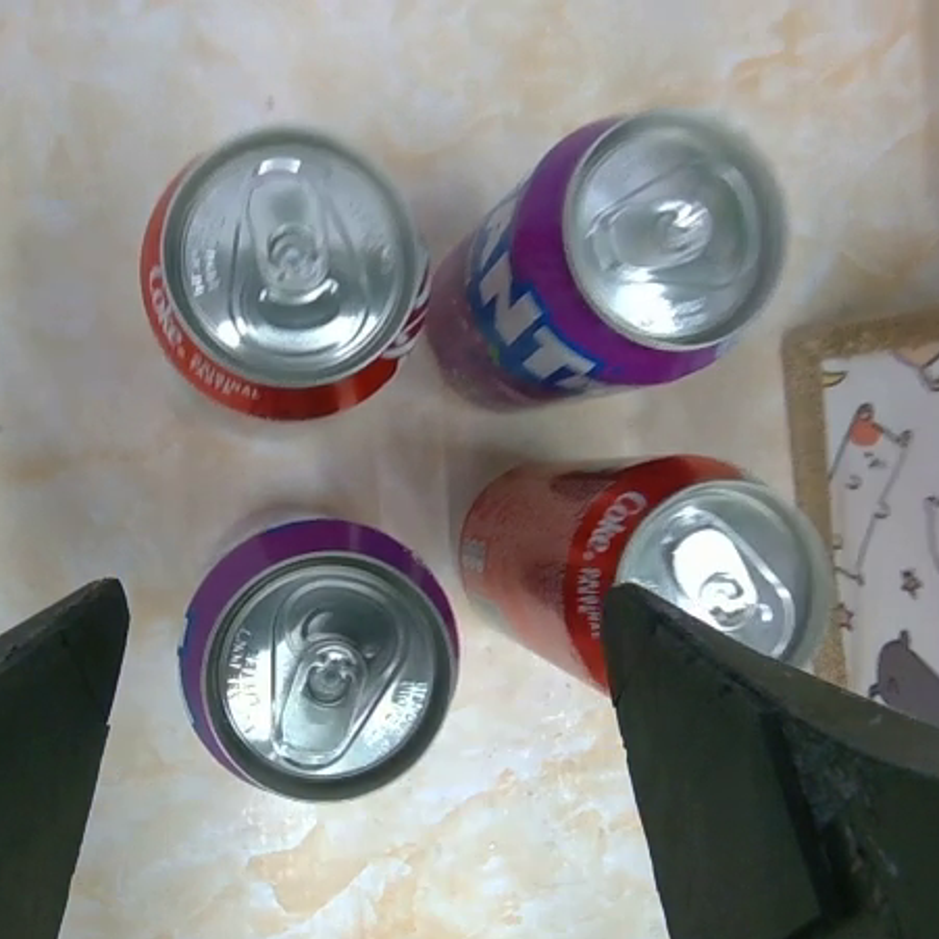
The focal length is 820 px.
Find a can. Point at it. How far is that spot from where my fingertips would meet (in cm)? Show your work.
Where the fingertips would meet: pixel (365, 605), depth: about 14.9 cm
Can: pixel (629, 259), depth: about 18.1 cm
Ahead = object depth - fingertip depth = 18.1 - 14.9 = 3.2 cm
Right of the fingertips: about 5.9 cm
Down from the fingertips: about -7.3 cm
Straight-line distance = sqrt(ahead^2 + right^2 + down^2) = sqrt(3.2^2 + 5.9^2 + (-7.3)^2) = 9.9 cm
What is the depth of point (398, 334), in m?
0.175
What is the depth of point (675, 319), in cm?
18.4
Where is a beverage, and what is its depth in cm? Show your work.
Location: (319, 646)
Opposite edges: (318, 519), (318, 798)
Apparent size = 798 - 519 = 279 px
Real size: about 6.1 cm
Distance from the camera = focal length * real size / apparent size = 820 * 6.1 / 279 = 17.9 cm
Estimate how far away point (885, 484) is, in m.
0.280
